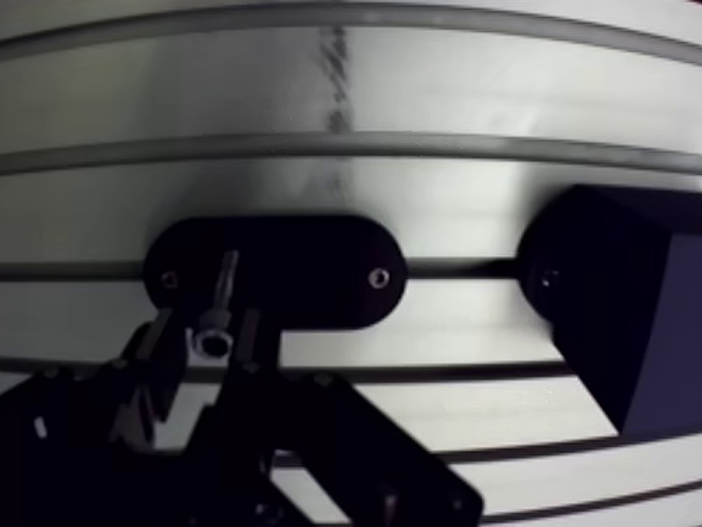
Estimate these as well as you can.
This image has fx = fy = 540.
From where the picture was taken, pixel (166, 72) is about 186mm away.
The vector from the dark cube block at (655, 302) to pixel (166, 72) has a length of 190mm.
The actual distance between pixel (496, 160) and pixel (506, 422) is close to 126mm.
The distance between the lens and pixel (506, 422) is 248mm.
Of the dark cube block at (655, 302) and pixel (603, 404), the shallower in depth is the dark cube block at (655, 302).
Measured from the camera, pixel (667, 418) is 166mm away.
